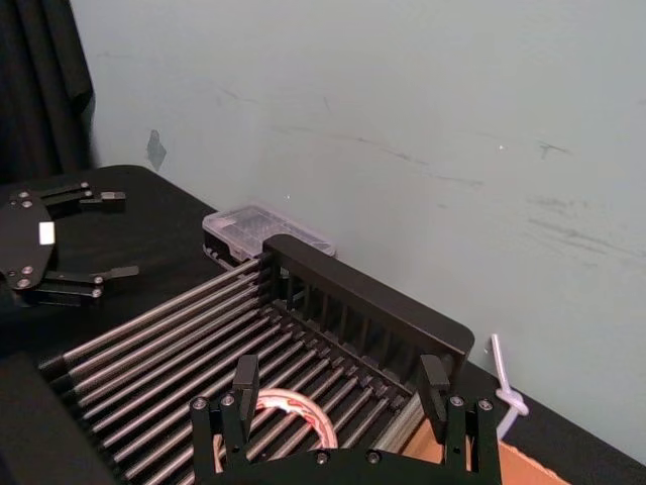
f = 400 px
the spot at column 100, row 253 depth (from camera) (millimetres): 504
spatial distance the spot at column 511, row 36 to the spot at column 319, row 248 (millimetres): 276
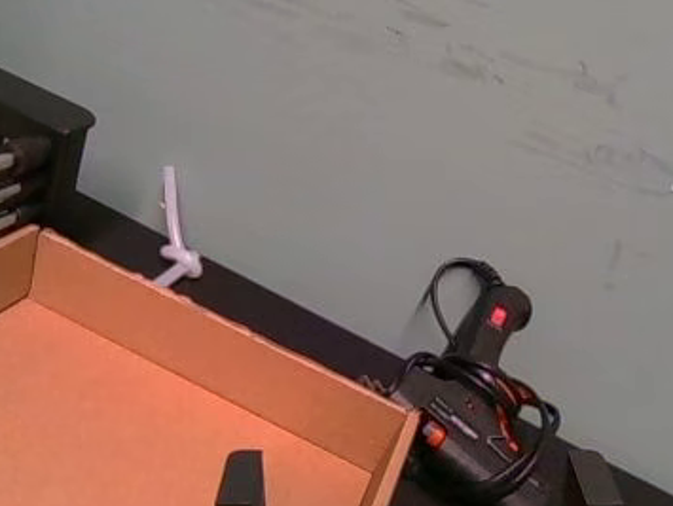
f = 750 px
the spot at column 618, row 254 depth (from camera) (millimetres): 378
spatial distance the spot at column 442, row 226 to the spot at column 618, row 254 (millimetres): 94
